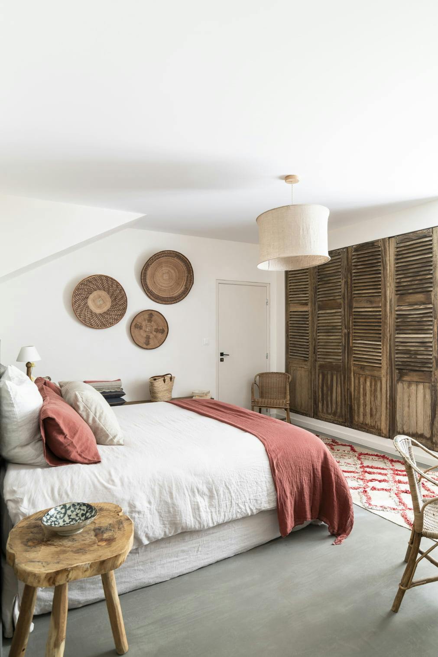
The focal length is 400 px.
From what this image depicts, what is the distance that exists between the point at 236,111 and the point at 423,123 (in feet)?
3.70

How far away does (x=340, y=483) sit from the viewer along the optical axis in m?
2.59

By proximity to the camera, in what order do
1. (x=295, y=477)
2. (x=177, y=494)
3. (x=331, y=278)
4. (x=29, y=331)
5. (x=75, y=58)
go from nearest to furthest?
1. (x=75, y=58)
2. (x=177, y=494)
3. (x=295, y=477)
4. (x=29, y=331)
5. (x=331, y=278)

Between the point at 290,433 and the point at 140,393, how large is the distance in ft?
8.16

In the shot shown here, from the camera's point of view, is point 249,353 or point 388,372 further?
point 249,353

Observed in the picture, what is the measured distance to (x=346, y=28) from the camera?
5.34 ft

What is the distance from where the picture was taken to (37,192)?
3.50 m

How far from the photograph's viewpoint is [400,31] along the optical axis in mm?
1644

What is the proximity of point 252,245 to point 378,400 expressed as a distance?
105 inches

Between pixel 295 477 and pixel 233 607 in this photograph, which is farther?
pixel 295 477

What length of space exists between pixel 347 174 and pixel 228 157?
101cm

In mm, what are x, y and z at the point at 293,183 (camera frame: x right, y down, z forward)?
(613, -1188, 3307)

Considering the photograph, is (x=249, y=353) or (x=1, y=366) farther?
(x=249, y=353)

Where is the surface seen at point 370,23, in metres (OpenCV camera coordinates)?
(0.60, -1.21, 1.60)

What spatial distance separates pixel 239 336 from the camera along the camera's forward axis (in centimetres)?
558

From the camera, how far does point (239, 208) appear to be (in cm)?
400

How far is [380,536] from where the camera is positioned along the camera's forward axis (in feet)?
8.54

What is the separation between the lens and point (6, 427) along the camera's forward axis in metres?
2.01

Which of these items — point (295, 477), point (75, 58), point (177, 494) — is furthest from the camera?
point (295, 477)

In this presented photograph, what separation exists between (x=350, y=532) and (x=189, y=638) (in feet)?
4.28

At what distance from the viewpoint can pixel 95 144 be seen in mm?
2613

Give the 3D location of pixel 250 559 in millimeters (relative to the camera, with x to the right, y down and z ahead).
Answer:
(182, 1347, 2357)

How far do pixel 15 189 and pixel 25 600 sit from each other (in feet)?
10.1
